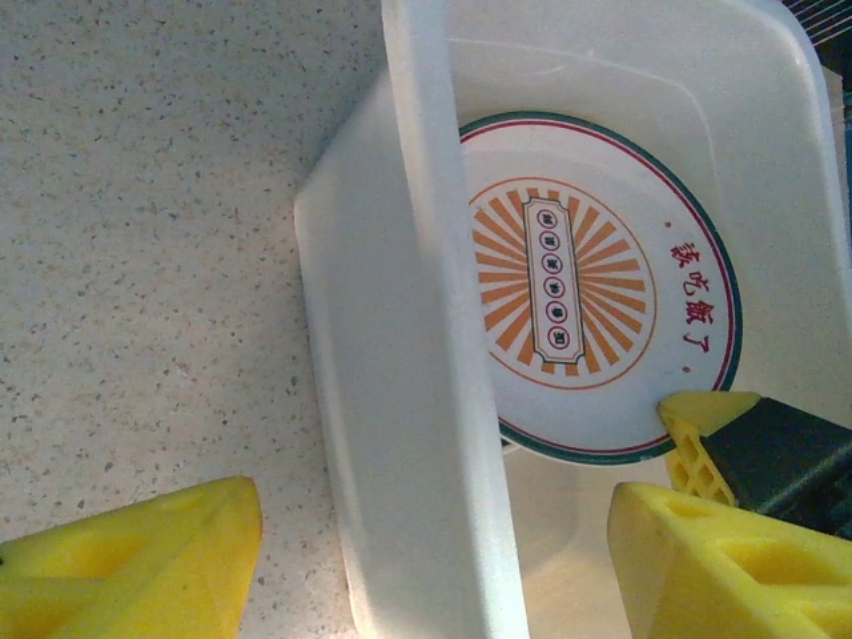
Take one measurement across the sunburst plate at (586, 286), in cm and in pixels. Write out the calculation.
Actual size ≈ 17.4 cm
Edge pixels: (586, 123), (632, 460)
Size in the image = √((632 - 586)² + (460 - 123)²) = 340 px
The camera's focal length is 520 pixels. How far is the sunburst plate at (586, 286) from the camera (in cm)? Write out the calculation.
Depth = focal length × actual size / size in the image = 520 × 17.4 / 340 = 26.6 cm
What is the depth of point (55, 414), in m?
0.230
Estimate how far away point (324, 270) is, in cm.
24.5
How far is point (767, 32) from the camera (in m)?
0.227
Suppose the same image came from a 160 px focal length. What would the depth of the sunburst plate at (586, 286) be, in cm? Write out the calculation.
Depth = focal length × actual size / size in the image = 160 × 17.4 / 340 = 8.2 cm
